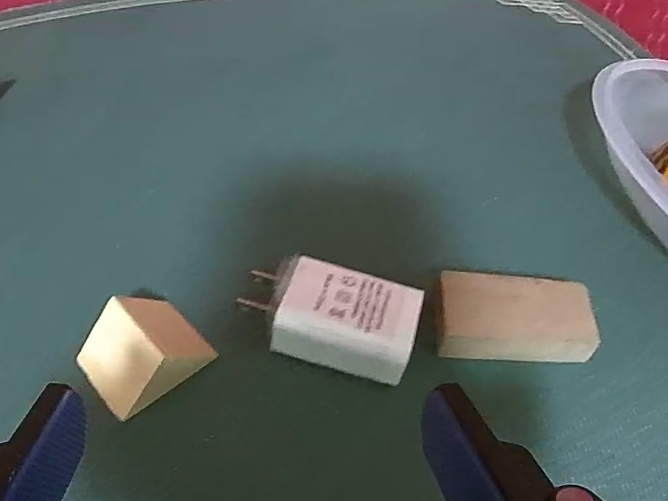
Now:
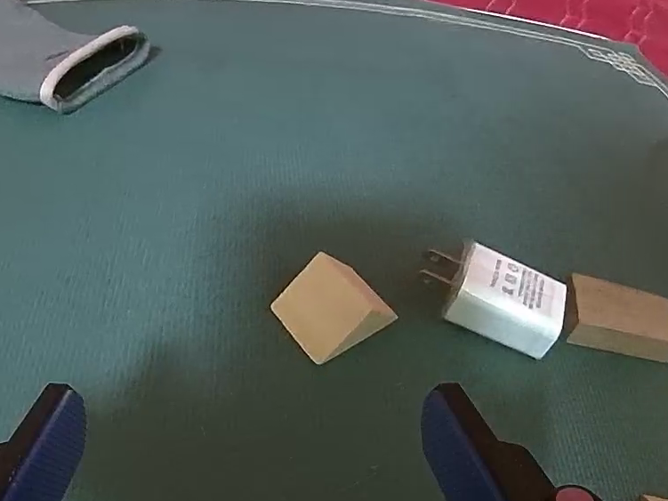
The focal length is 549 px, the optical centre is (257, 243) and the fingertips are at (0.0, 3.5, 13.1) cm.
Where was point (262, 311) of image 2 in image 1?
[72, 365]
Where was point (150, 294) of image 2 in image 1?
out of view
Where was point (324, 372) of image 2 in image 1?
[130, 427]
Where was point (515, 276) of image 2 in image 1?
[350, 292]
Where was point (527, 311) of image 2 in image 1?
[364, 334]
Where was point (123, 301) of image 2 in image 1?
out of view
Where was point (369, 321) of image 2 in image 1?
[171, 368]
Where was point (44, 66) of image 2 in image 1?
out of view
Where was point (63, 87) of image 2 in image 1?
out of view
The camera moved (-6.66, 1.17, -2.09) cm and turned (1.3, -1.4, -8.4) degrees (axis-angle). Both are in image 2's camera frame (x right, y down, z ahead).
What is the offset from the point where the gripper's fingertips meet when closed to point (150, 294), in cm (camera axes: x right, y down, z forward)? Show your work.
In image 1: out of view, so can't triangulate
Depth ≈ 19.9 cm
Right of the camera = (x - centre x) · depth / focal length = (150 - 257) · 19.9 / 549 = -3.9 cm
Down from the camera = (y - centre y) · depth / focal length = (294 - 243) · 19.9 / 549 = 1.8 cm
Offset = (right, down, depth) - fingertips = (-3.9, 1.8, 19.9) - (0.0, 3.5, 13.1) = (-3.9, -1.7, 6.8) cm
Between the fingers? no
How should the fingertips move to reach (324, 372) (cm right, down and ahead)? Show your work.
In image 1: (130, 427)
Lens distortion: small
Corrected for the turn = (130, 427) rotated by (-1.3, 1.4, 8.4) degrees = (117, 420)
Shift in x = 117 - 324 = -207 px
Pixels from centre = 117 - 257 = -140 px
Depth = (focal length · move right - pixels from centre · move ahead) / shift = (549 · (-6.66) - (-140) · (-2.09)) / (-207) = (-3656.34 - 292.6) / (-207) = -3948.94 / (-207) = 19.1 cm
Right of the camera = (x - centre x) · depth / focal length = (324 - 257) · 19.1 / 549 = 2.3 cm
Down from the camera = (y - centre y) · depth / focal length = (372 - 243) · 19.1 / 549 = 4.5 cm
Offset = (right, down, depth) - fingertips = (2.3, 4.5, 19.1) - (0.0, 3.5, 13.1) = (2.3, 1.0, 6.0) cm
Between the fingers? no
